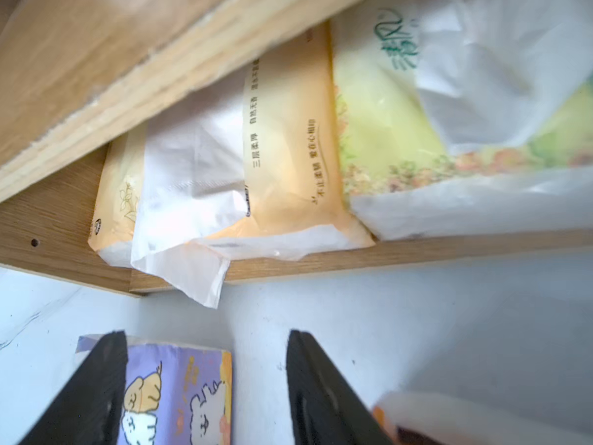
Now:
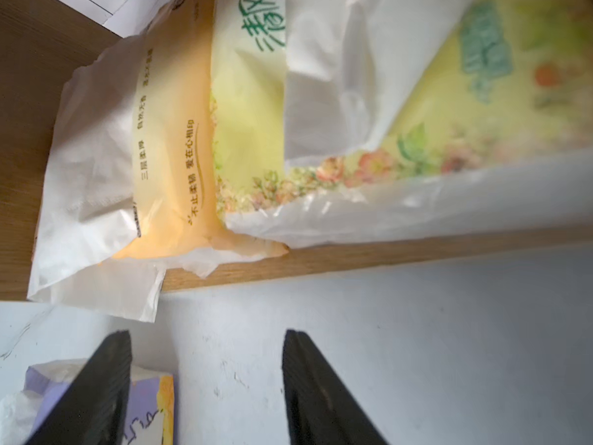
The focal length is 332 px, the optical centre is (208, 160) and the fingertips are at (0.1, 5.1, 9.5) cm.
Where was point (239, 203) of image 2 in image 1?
[374, 186]
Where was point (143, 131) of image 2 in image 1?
[257, 126]
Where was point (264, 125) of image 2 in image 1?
[401, 125]
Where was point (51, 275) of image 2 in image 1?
[159, 243]
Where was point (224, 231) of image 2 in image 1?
[346, 212]
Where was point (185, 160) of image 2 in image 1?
[308, 151]
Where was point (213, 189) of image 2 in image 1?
[340, 176]
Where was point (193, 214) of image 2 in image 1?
[319, 195]
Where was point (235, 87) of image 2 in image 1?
[372, 94]
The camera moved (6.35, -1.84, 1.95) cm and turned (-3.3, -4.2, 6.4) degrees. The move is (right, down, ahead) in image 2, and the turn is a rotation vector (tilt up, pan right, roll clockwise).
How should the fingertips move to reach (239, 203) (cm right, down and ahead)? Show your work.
Match in image 1: (374, 186)
Lens distortion: small
With the camera's turn undone = (374, 186) rotated by (3.3, 4.2, -6.4) degrees = (406, 147)
Shift in x = 406 − 239 = 167 px
Pixels from centre = 406 − 208 = 198 px
Depth = (focal length × move right − pixels from centre × move ahead) / shift = (332 × 6.35 − 198 × 1.95) / 167 = (2108.2 − 386.1) / 167 = 1722.1 / 167 = 10.3 cm
Right of the camera = (x − centre x) × depth / focal length = (239 − 208) × 10.3 / 332 = 1.0 cm
Down from the camera = (y − centre y) × depth / focal length = (203 − 160) × 10.3 / 332 = 1.3 cm
From the fingertips = (right, down, depth) − fingertips = (1.0, 1.3, 10.3) − (0.1, 5.1, 9.5) = (0.9, -3.8, 0.8) cm
Between the fingers? no
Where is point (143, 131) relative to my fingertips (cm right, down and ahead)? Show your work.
Match in image 1: (257, 126)
Lens distortion: small
With the camera's turn undone = (257, 126) rotated by (3.3, 4.2, -6.4) degrees = (277, 99)
Shift in x = 277 − 143 = 134 px
Pixels from centre = 277 − 208 = 69 px
Depth = (focal length × move right − pixels from centre × move ahead) / shift = (332 × 6.35 − 69 × 1.95) / 134 = (2108.2 − 134.55) / 134 = 1973.65 / 134 = 14.7 cm
Right of the camera = (x − centre x) × depth / focal length = (143 − 208) × 14.7 / 332 = -2.9 cm
Down from the camera = (y − centre y) × depth / focal length = (131 − 160) × 14.7 / 332 = -1.3 cm
From the fingertips = (right, down, depth) − fingertips = (-2.9, -1.3, 14.7) − (0.1, 5.1, 9.5) = (-3.0, -6.4, 5.2) cm
Between the fingers? no
